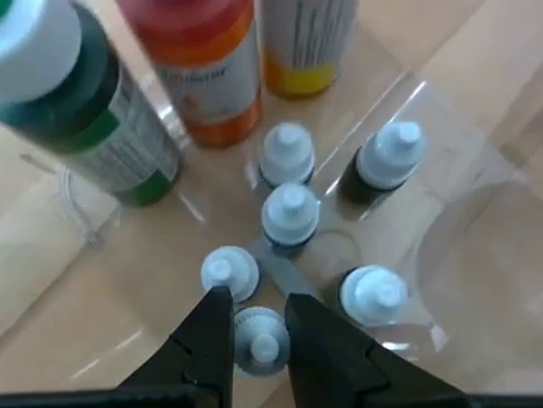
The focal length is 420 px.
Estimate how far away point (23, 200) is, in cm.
18.0
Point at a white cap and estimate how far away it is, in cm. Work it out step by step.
Pixel: (287, 158)
Edges: (261, 155), (313, 151)
Size in pixels = √((313 − 261)² + (155 − 151)²) = 52 px
Actual size ≈ 1.7 cm
Distance = focal length × actual size / size in pixels = 420 × 1.7 / 52 = 13.7 cm
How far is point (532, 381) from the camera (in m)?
0.145
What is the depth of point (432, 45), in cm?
17.0
